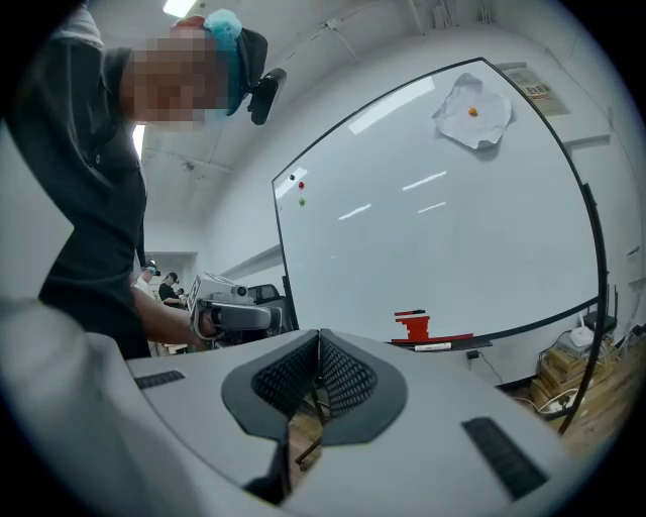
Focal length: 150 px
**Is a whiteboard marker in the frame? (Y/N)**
Y.

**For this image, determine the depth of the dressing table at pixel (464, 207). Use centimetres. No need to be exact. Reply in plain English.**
I'd need a view that shows the dressing table, and this one doesn't.

